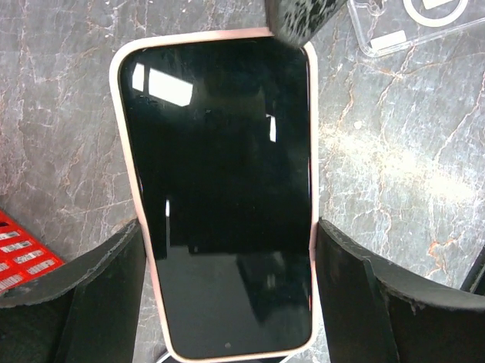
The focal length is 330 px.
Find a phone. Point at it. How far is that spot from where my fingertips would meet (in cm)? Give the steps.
Where the fingertips would meet: pixel (233, 227), depth ~ 14.9 cm
Phone: pixel (214, 193), depth ~ 13.3 cm
Forward = object depth - fingertip depth = 13.3 - 14.9 = -1.6 cm
Right of the fingertips ~ -0.8 cm
Down from the fingertips ~ -1.5 cm
Distance = sqrt(forward**2 + right**2 + down**2) = sqrt((-1.6)**2 + (-0.8)**2 + (-1.5)**2) = 2.3 cm
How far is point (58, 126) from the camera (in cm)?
32.5
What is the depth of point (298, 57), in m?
0.118
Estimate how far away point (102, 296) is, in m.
0.090
